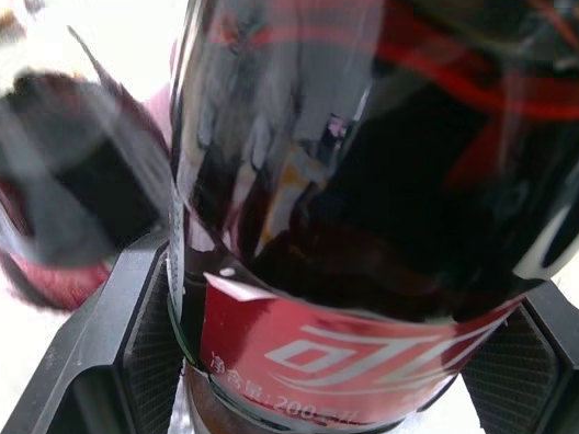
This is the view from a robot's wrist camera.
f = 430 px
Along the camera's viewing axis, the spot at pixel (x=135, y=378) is 6.3 cm out.
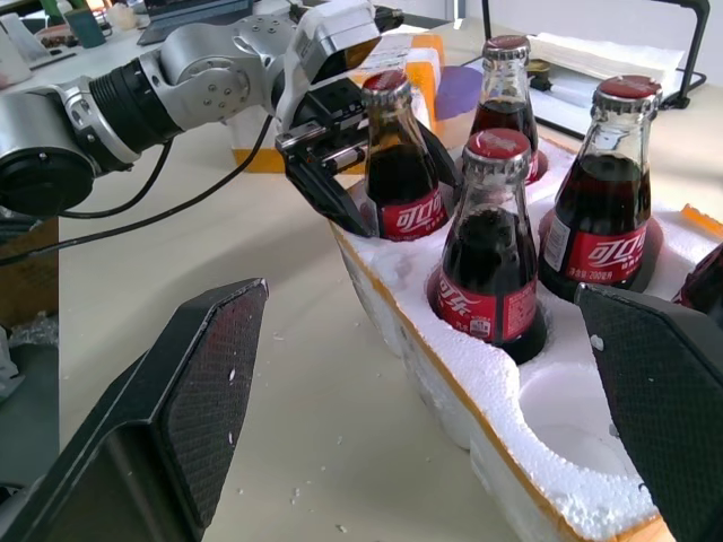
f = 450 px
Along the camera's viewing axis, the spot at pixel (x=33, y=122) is 28.4 cm out.
